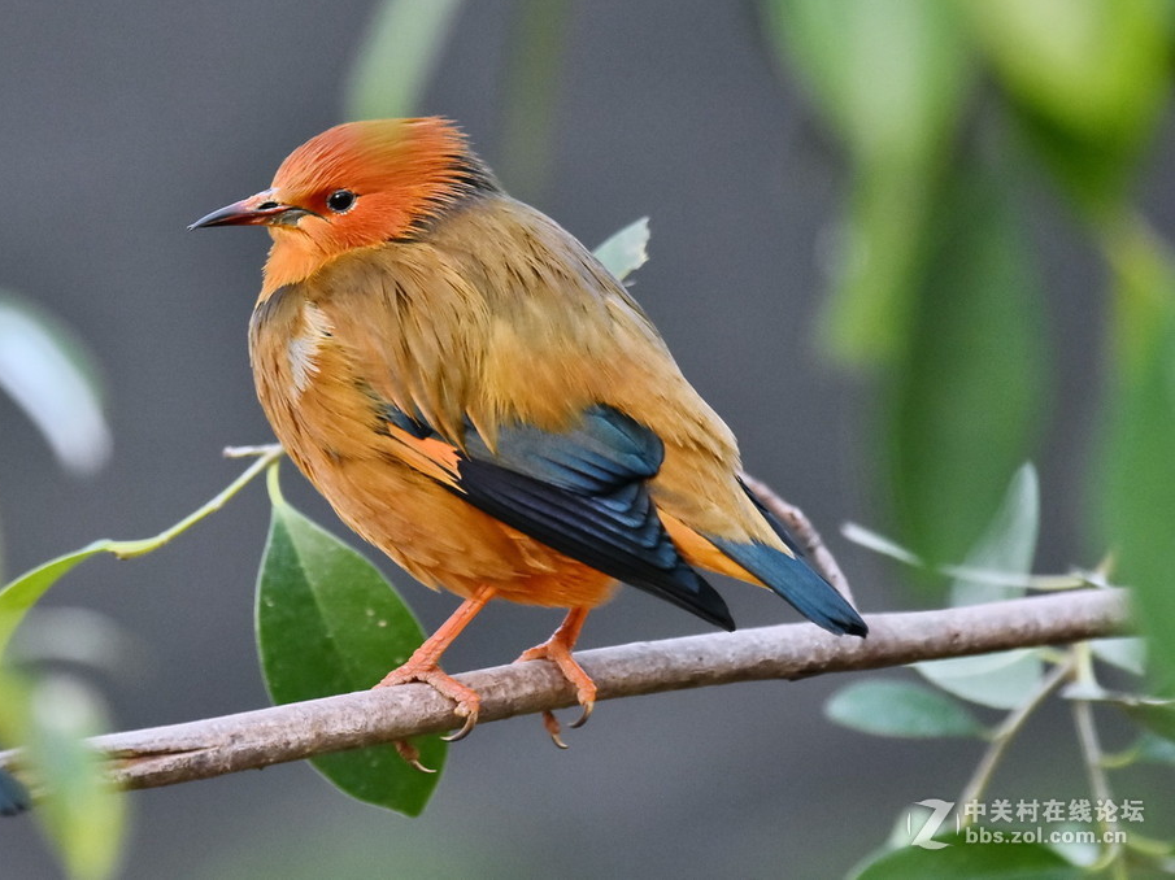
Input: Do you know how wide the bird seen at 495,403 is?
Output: 82 millimeters
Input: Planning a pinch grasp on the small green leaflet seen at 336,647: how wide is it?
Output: 35 millimeters
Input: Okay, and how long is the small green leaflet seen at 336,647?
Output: 82 millimeters
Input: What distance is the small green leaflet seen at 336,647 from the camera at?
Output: 581 millimeters
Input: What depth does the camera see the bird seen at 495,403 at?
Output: 578 millimeters
